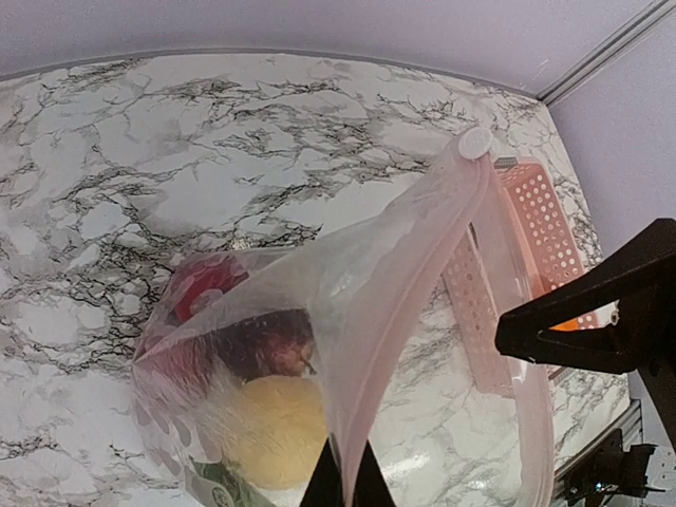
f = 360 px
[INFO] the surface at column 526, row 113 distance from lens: 0.638 meters.
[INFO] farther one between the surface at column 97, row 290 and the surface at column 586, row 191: The surface at column 586, row 191.
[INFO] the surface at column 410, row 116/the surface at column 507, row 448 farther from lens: The surface at column 410, row 116.
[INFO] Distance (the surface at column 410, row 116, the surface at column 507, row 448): 0.503 meters.
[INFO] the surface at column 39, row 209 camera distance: 0.296 meters.
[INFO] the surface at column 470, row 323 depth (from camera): 0.408 meters.
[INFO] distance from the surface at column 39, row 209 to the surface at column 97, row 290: 0.126 meters.
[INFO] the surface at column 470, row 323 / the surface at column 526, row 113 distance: 0.503 meters.
